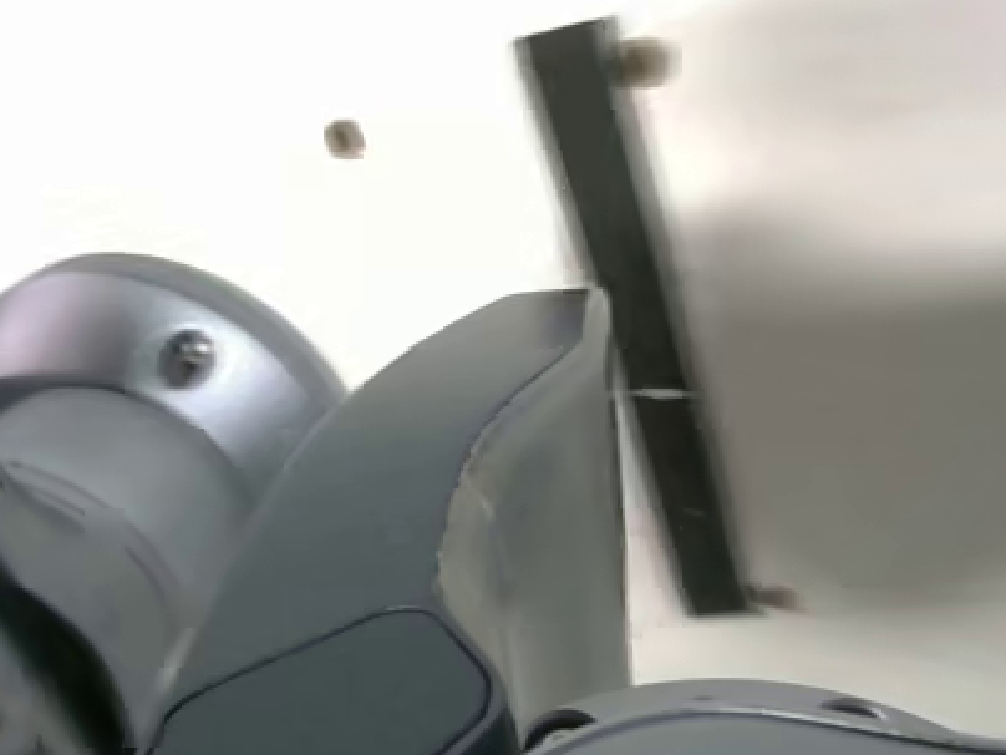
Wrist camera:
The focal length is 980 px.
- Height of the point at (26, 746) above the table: 96 mm
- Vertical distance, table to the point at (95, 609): 72 mm
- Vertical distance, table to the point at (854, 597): 0 mm
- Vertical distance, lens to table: 188 mm
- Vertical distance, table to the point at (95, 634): 76 mm
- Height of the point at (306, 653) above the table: 139 mm
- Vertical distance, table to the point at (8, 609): 83 mm
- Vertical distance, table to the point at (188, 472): 32 mm
